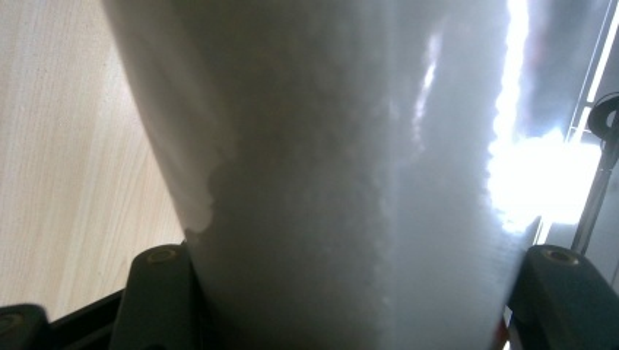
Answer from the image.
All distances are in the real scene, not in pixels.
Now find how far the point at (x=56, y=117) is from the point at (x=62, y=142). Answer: That's roughly 1.3 cm.
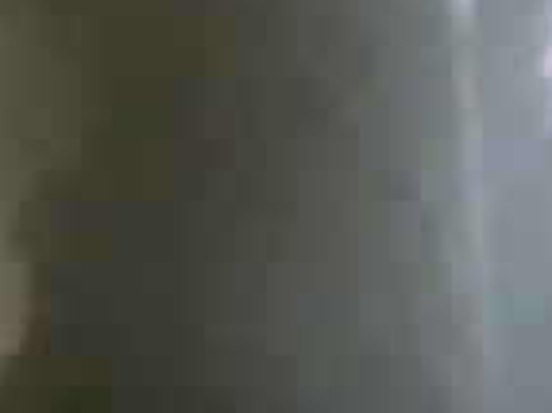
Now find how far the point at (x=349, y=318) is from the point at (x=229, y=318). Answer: That's roughly 0.7 cm.
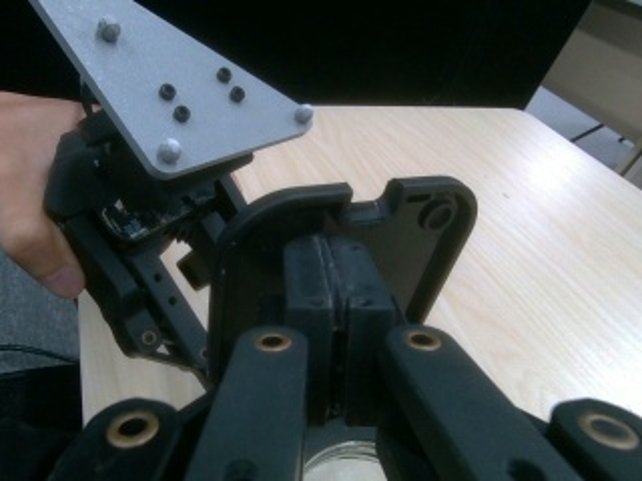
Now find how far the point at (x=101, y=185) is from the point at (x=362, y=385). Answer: That's roughly 10.7 cm.
